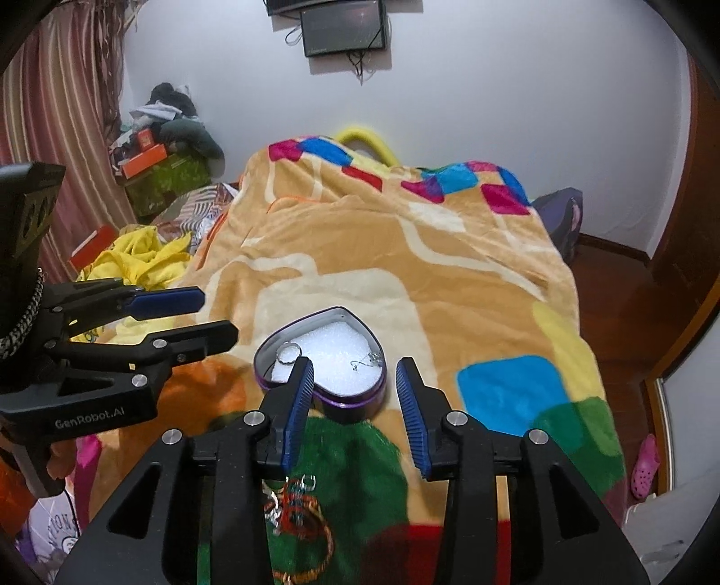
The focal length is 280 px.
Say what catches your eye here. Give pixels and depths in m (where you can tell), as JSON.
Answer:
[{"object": "small silver earring", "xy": [368, 360], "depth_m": 0.215}, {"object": "screen", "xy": [344, 27]}, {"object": "silver ring", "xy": [288, 353]}]

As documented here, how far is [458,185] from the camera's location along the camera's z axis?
0.62 meters

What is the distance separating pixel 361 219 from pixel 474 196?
392 millimetres

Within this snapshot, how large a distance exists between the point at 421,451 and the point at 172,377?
0.22 meters

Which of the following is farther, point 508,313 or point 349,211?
point 349,211

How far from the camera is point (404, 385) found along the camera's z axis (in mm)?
102

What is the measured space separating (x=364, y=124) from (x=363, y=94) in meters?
0.17

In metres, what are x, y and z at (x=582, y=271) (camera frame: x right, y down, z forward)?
(1.279, -0.146, 1.134)

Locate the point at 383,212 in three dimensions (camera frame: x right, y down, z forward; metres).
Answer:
(0.045, -0.118, 0.373)

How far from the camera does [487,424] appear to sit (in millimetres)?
174

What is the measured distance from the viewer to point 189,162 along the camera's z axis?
1367 millimetres

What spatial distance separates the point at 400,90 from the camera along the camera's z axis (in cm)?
104.4

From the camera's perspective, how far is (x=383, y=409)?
0.20 meters

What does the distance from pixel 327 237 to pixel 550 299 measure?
37.0 cm

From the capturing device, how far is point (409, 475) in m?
0.15

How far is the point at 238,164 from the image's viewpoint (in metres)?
1.53

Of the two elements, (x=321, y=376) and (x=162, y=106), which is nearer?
(x=321, y=376)

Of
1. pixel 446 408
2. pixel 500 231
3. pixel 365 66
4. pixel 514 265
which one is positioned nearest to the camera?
pixel 446 408
